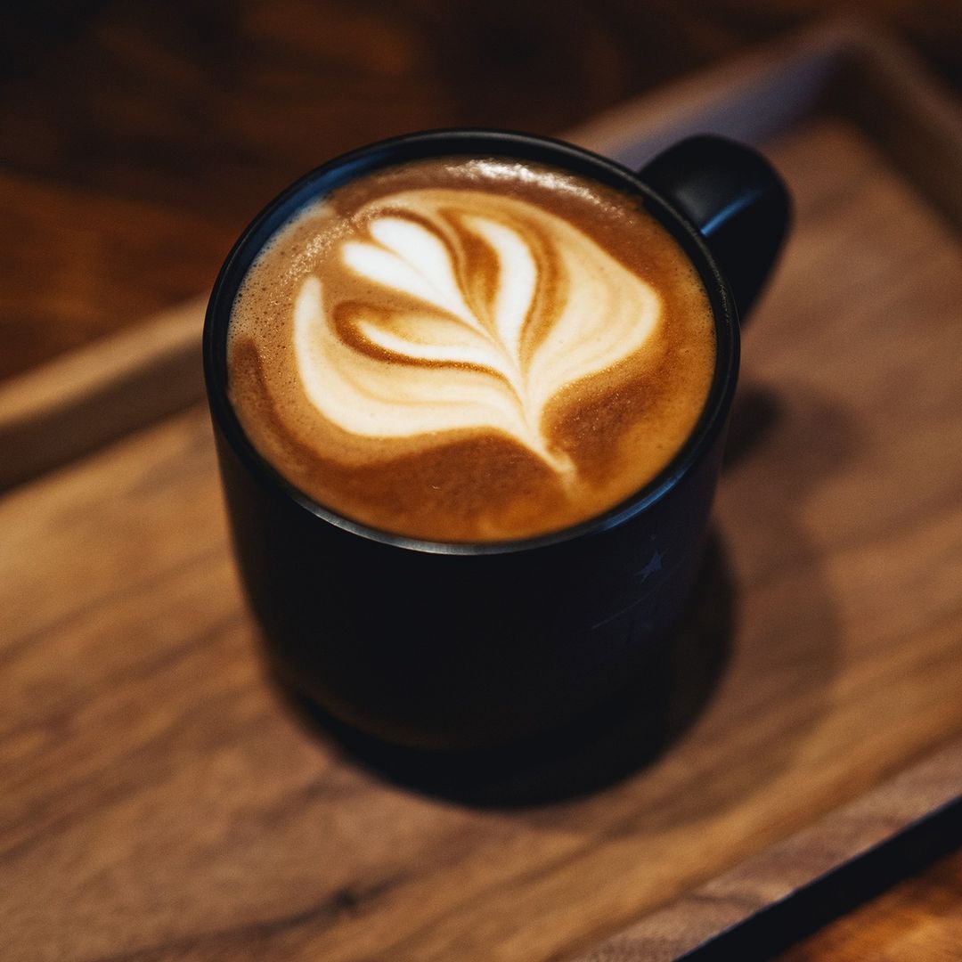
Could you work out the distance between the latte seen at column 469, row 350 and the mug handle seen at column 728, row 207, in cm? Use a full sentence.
The 3D distance between the latte seen at column 469, row 350 and the mug handle seen at column 728, row 207 comes to 5.1 cm.
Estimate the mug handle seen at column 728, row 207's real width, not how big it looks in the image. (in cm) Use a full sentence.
Width-wise, the mug handle seen at column 728, row 207 comes in at 1.7 cm.
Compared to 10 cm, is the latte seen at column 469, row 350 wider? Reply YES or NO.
NO
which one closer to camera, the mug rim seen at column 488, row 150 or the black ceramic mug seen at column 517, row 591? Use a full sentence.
Of the mug rim seen at column 488, row 150 and the black ceramic mug seen at column 517, row 591, the one in front from the camera's view is the black ceramic mug.
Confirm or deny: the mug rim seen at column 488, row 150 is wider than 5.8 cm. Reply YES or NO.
YES
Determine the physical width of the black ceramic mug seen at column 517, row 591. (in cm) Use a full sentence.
The real width of the black ceramic mug seen at column 517, row 591 is roughly 8.8 cm.
